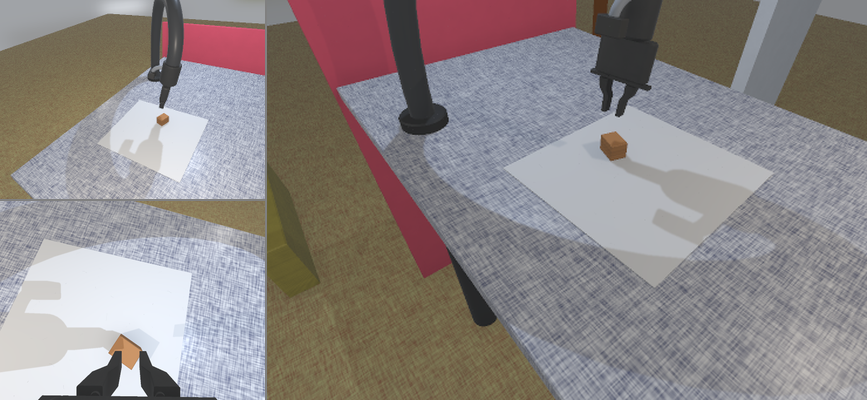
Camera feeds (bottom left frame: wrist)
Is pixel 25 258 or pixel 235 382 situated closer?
pixel 235 382

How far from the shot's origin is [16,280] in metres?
0.21

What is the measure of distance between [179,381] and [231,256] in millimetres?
271

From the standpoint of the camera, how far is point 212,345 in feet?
0.65

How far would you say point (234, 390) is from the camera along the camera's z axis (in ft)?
0.60

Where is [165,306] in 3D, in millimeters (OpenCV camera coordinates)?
(62, 11, 207)

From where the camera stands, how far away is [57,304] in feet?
0.66

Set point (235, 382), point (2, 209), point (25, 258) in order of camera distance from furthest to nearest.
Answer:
point (2, 209) > point (25, 258) > point (235, 382)

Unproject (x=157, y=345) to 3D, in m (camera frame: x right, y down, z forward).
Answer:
(0.045, 0.079, 0.192)

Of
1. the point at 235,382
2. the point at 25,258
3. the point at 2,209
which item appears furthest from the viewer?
the point at 2,209

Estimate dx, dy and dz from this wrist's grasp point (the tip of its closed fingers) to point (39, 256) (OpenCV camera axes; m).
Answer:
(-0.184, -0.148, 0.106)

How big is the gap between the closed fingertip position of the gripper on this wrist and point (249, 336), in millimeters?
233

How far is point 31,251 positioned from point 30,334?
16.4cm

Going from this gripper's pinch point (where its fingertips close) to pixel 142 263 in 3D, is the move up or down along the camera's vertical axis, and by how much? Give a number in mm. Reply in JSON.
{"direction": "up", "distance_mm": 136}

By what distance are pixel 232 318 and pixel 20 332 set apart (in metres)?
0.38

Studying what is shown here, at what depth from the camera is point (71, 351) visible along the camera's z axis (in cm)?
18.6

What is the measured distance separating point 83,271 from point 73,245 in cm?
6.6

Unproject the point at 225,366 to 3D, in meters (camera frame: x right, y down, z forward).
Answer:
(0.160, 0.114, 0.190)

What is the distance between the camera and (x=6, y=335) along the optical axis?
18.8 cm

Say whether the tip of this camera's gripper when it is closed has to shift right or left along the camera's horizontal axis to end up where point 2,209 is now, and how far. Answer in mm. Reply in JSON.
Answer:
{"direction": "left", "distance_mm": 283}

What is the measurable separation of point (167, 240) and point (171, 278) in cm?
8.7

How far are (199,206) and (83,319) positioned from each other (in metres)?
1.72

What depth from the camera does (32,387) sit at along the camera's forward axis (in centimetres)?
17.4

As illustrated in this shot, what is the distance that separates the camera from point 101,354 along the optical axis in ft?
0.61

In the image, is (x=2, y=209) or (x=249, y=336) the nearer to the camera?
(x=249, y=336)

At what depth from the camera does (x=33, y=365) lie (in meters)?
0.18
